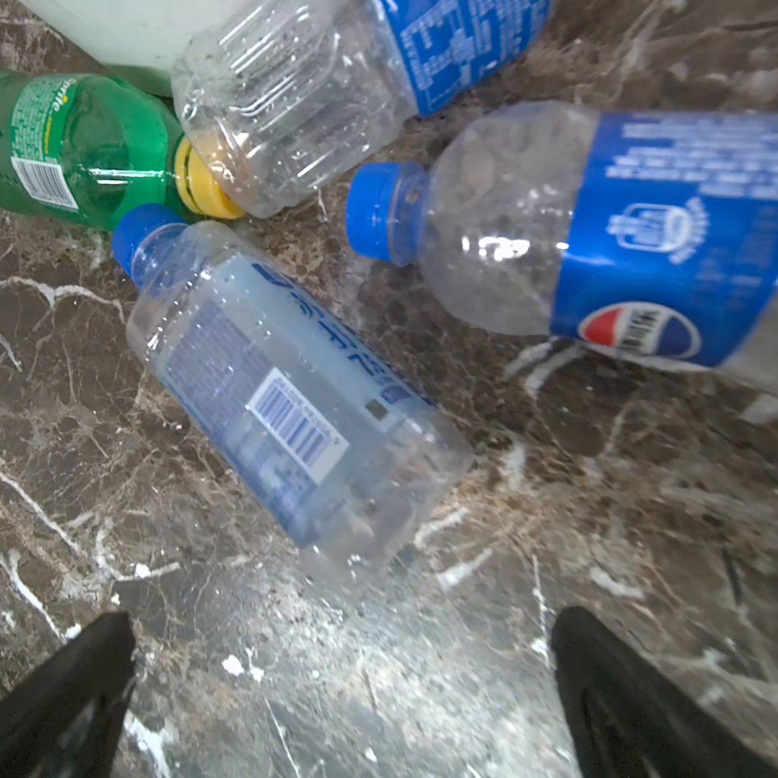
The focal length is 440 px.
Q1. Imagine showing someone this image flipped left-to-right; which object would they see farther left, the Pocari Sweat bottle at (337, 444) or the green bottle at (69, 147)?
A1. the Pocari Sweat bottle

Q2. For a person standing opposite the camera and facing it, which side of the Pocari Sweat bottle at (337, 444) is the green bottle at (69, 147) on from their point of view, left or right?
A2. right

